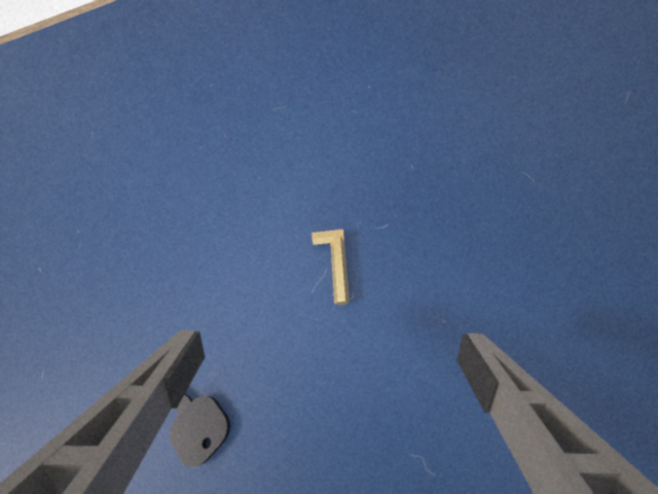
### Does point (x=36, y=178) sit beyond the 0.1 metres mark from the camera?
Yes.

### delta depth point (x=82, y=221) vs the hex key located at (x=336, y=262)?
About 0.045 metres.

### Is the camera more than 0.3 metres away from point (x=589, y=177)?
No.

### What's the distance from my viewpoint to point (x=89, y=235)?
About 0.182 metres.

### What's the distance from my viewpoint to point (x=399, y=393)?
About 0.119 metres.

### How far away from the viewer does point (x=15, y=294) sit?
About 0.167 metres.

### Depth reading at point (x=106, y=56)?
About 0.299 metres.

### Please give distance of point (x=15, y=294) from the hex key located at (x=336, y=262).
About 0.189 metres.

